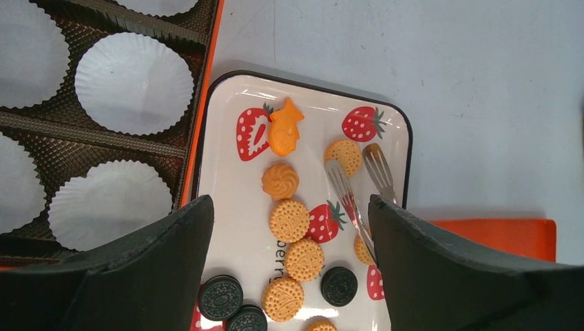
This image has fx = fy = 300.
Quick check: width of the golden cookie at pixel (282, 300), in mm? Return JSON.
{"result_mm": 48}
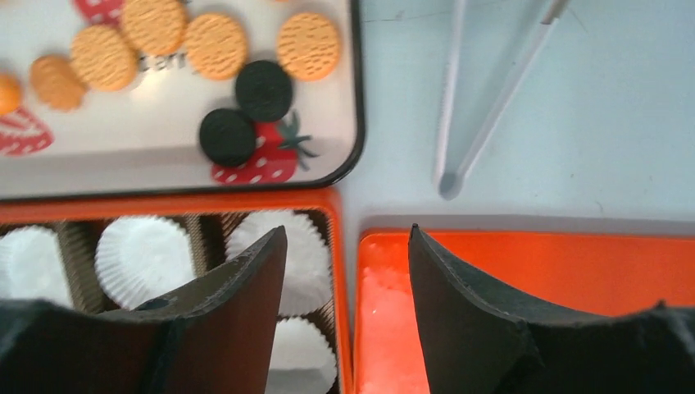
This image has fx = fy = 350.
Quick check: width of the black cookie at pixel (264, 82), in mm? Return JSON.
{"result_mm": 43}
